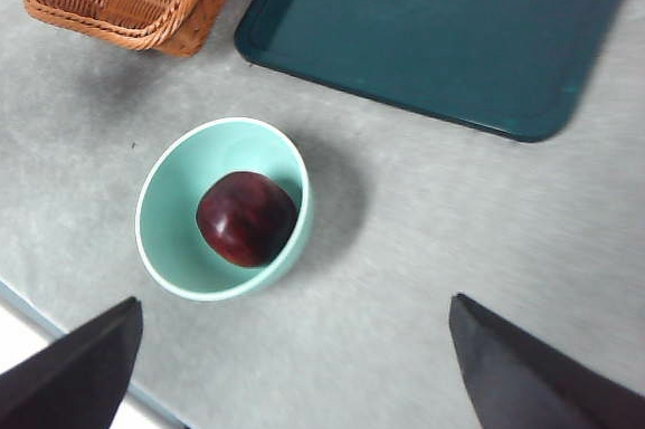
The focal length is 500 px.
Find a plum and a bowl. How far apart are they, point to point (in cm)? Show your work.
Plum: at (247, 218), depth: about 30.4 cm
Bowl: at (169, 215), depth: about 34.7 cm
Gap across the image: about 5.8 cm
Depth gap = 34.7 - 30.4 = 4.3 cm
Straight-line distance = sqrt(gap across the image^2 + depth gap^2) = sqrt(5.8^2 + 4.3^2) = 7.2 cm
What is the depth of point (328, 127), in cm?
37.2
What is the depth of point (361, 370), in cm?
30.2
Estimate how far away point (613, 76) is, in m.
0.314
